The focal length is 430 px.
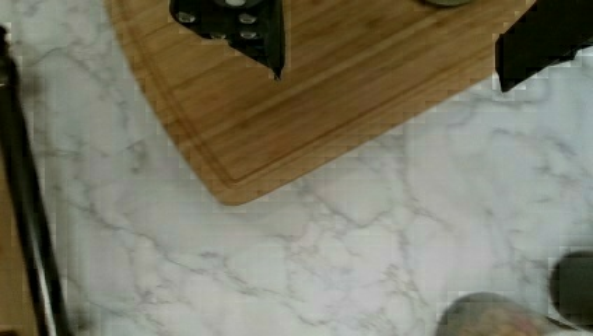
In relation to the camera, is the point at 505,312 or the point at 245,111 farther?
the point at 245,111

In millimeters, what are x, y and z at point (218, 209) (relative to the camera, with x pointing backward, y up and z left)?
(-419, -44, 81)

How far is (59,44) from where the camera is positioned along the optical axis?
434 millimetres

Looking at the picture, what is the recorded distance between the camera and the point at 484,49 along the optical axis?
1.330 ft

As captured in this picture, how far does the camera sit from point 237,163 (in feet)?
1.330

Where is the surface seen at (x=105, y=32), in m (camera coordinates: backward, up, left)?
(-0.434, 0.131, 0.198)

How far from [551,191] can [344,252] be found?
207 mm

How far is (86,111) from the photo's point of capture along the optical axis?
42.9 cm

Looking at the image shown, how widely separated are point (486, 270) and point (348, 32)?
10.24 inches

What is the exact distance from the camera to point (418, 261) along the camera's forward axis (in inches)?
16.15

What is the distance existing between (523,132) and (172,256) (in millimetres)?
360

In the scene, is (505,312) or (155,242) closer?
(505,312)

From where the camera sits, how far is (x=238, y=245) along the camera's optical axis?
415 millimetres

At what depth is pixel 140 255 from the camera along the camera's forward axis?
41.7 cm

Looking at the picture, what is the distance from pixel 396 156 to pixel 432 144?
37 mm

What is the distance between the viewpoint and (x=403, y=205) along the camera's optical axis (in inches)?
16.33

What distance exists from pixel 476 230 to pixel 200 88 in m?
0.295

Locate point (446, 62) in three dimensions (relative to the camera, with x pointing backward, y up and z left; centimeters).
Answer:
(-40.7, 9.5, -13.5)

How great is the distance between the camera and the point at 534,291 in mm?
406

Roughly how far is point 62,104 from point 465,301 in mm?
432
